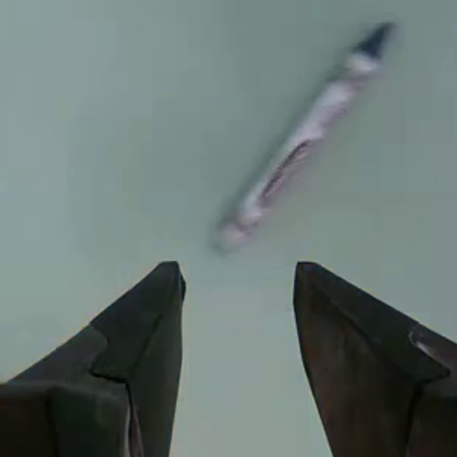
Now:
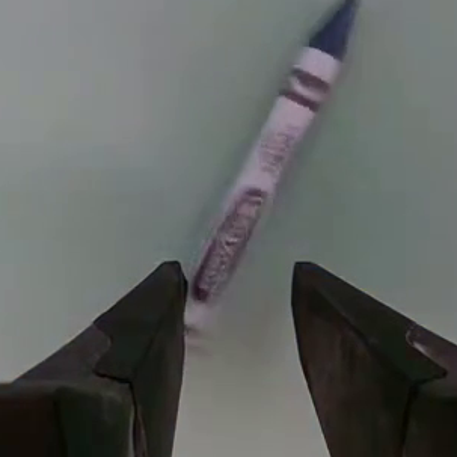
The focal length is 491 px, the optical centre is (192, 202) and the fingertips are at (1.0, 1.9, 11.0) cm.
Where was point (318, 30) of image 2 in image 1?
[363, 42]
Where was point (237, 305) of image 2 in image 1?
[277, 233]
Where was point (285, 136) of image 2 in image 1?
[333, 107]
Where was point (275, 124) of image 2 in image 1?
[323, 99]
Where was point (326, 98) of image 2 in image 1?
[367, 88]
